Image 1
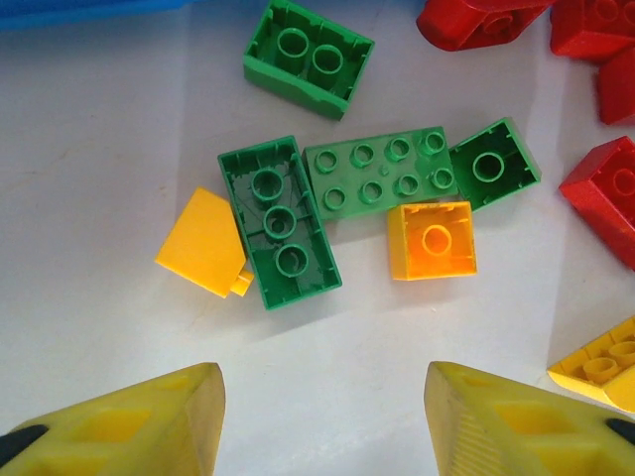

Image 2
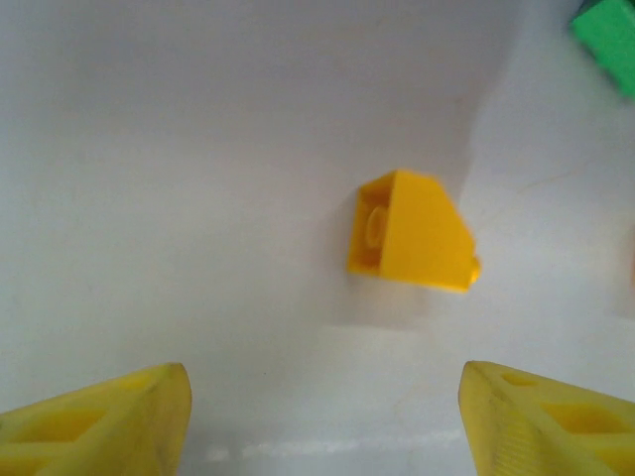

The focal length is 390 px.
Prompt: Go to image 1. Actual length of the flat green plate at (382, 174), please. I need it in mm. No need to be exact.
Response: close to 63 millimetres

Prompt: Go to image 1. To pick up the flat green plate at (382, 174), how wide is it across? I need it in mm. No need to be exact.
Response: roughly 32 millimetres

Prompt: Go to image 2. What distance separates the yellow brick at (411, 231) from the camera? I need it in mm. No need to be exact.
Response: Estimated at 111 millimetres.

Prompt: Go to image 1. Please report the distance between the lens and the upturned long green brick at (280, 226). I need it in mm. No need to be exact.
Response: Depth: 158 millimetres.

